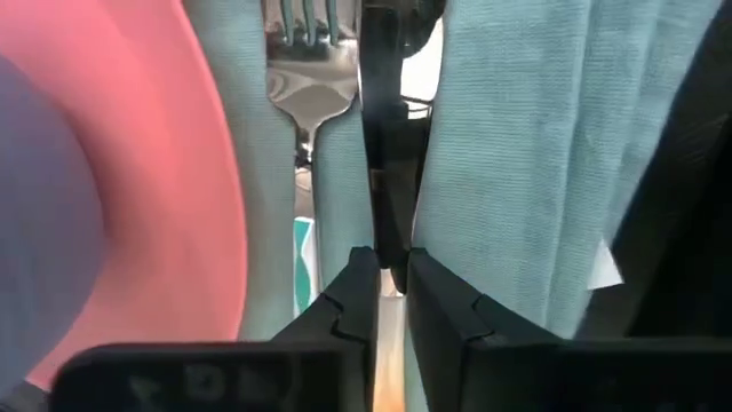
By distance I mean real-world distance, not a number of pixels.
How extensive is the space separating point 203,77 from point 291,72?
0.089ft

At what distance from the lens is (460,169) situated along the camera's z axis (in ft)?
0.312

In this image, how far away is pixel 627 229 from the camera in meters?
0.095

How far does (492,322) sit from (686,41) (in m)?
0.071

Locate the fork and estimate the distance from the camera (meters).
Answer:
(303,69), 0.099 meters

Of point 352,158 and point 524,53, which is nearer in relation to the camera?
point 524,53

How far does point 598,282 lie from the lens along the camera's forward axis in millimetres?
101

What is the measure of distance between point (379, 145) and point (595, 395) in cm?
7.5

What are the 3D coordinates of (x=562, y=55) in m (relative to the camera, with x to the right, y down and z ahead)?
(0.043, -0.032, 0.080)

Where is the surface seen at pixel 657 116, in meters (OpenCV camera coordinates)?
(0.067, -0.020, 0.084)

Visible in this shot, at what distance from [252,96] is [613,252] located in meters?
0.108

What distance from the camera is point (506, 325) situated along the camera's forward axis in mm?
64

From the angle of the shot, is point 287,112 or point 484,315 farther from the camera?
point 287,112

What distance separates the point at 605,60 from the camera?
3.15 inches

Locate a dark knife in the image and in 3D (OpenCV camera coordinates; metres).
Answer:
(380,115), at (0.004, -0.023, 0.097)

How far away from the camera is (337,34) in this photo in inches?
3.65

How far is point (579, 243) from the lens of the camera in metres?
0.097

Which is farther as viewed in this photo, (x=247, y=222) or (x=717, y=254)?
(x=247, y=222)

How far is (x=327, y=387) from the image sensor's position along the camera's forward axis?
3.4 cm
